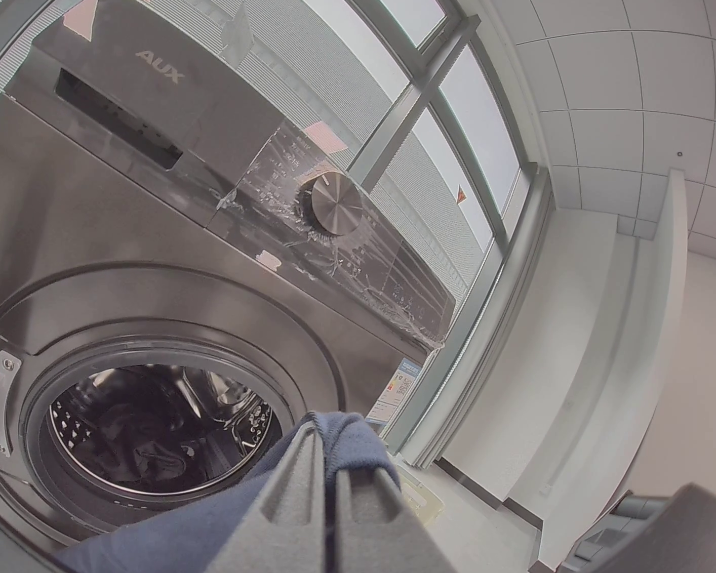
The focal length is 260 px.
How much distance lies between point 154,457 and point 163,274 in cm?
33.5

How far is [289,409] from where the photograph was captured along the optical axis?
0.277 metres

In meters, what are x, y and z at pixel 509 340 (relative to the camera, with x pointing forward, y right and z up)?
(2.315, 1.445, -0.504)

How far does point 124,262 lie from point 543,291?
9.605 ft

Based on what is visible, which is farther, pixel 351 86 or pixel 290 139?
pixel 351 86

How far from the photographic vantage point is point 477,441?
2.072m

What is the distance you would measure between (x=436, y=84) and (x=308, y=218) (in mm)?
1443

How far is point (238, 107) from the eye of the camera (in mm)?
168

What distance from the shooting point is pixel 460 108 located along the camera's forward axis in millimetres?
1442

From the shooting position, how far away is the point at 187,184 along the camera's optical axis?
159 millimetres

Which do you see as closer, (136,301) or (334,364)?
(136,301)

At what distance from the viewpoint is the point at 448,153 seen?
1.523 meters

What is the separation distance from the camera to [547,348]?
6.877ft

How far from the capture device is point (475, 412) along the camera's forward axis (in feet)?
7.265

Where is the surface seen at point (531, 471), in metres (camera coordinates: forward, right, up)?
(1.739, 1.516, -1.544)

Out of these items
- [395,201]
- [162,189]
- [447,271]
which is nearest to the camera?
[162,189]

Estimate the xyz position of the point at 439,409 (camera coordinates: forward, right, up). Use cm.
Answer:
(189.7, 64.3, -94.4)

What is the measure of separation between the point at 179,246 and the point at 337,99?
1171mm

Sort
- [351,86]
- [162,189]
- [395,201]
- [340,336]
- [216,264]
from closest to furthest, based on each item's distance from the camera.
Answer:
[162,189] < [216,264] < [340,336] < [351,86] < [395,201]

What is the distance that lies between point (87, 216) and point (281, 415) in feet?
0.876

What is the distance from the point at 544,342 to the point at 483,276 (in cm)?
87.3

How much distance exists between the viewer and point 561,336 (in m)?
2.066
